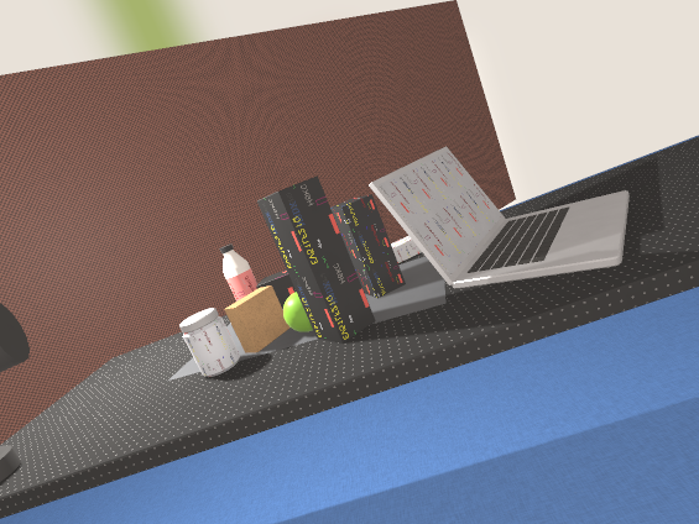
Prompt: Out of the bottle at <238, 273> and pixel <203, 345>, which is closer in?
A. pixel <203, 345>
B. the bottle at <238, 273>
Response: A.

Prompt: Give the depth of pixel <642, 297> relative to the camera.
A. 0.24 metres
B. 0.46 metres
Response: B.

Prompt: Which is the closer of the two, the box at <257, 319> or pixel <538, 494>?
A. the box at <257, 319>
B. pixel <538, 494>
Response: A.

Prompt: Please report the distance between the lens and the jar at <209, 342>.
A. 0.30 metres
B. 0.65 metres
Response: B.

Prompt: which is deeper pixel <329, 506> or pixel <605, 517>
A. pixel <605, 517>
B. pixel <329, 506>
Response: B.

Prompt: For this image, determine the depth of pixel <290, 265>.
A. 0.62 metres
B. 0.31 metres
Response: A.

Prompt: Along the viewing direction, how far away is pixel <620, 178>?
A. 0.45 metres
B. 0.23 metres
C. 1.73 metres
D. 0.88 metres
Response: D.

